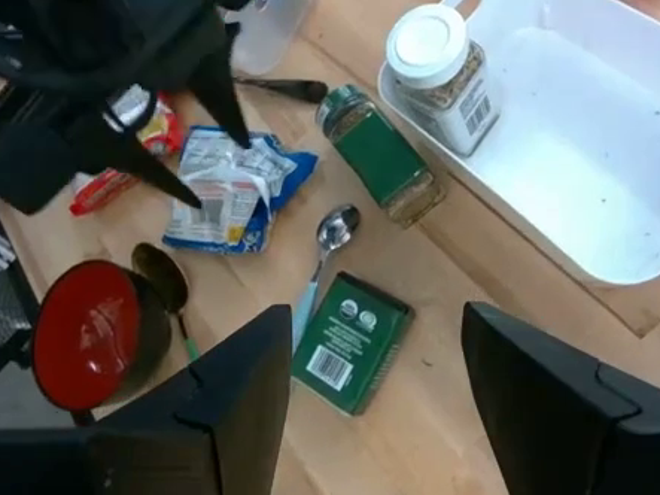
Input: Camera-to-white lid @ (441, 72) range?
A) 255 mm B) 120 mm C) 56 mm D) 26 mm
Output: A
Input: From the camera, how far is pixel (481, 313)?
A) 185 mm B) 32 mm C) 58 mm D) 103 mm
Output: D
Input: What's the distance from my viewpoint to the green spice jar @ (380, 172)?
A) 618 mm B) 329 mm C) 1161 mm
Output: B
